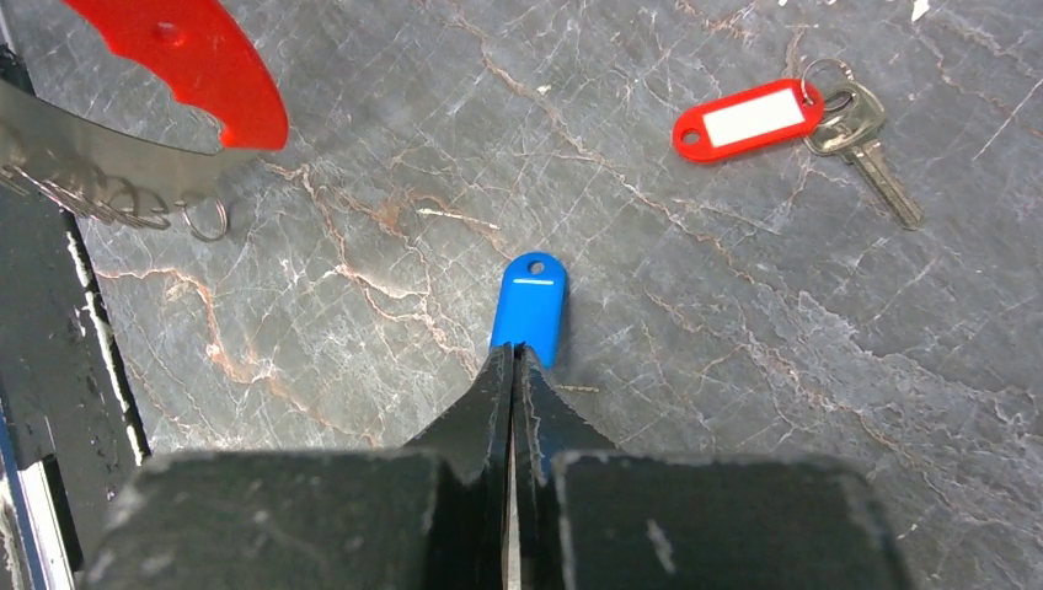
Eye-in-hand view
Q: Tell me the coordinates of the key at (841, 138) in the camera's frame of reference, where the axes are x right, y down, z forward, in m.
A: [0.106, -0.052, 0.173]
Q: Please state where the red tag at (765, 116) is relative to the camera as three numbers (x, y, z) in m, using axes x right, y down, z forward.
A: [0.083, -0.061, 0.177]
